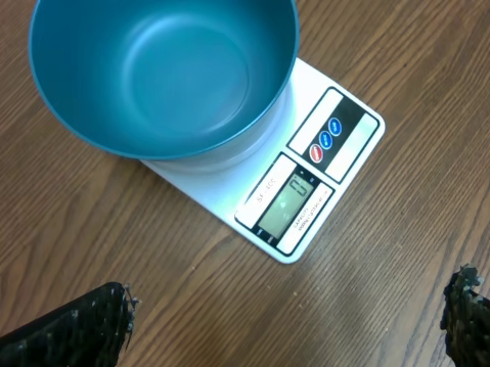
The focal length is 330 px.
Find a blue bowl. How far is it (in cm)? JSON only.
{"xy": [161, 72], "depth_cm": 26.7}
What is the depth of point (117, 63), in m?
0.261
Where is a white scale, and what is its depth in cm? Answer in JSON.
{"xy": [270, 180], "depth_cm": 27.1}
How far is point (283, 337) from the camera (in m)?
0.268
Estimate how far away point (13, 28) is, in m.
0.316
